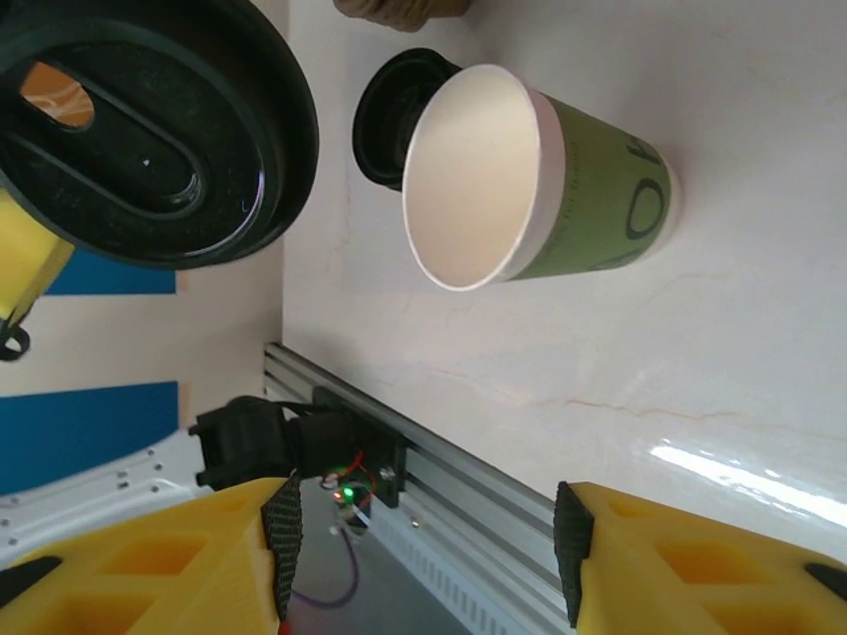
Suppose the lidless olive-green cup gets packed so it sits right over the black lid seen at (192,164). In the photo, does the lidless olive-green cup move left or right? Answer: left
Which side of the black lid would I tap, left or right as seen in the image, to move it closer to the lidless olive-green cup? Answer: left
